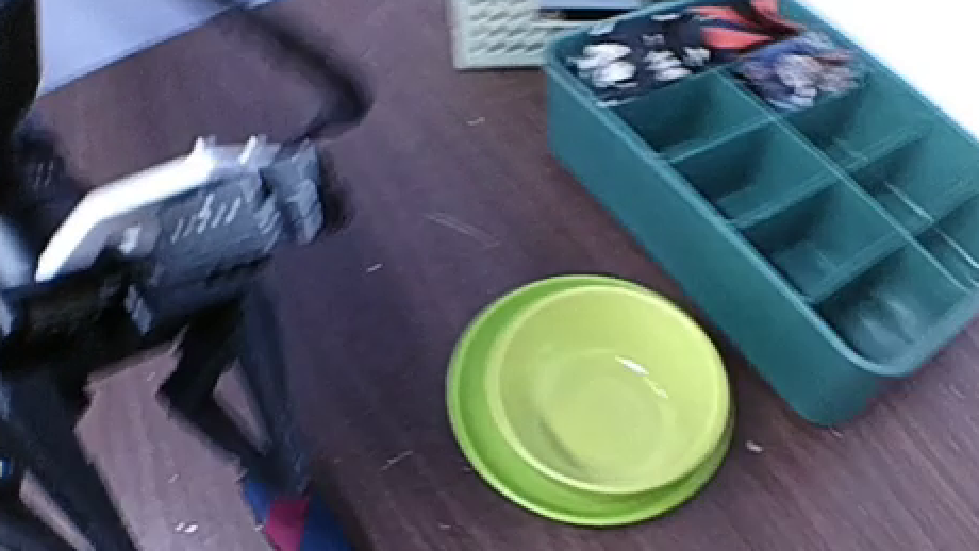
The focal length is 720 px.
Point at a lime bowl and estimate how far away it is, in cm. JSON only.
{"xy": [607, 383], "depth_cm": 38.7}
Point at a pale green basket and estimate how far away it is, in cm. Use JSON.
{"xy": [503, 26], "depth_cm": 52.3}
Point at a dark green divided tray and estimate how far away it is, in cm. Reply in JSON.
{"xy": [843, 228], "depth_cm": 44.4}
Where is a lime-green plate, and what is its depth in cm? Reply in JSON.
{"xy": [511, 477], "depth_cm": 35.4}
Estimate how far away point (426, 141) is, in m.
0.506
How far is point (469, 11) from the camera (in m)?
0.505
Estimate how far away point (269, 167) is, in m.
0.169
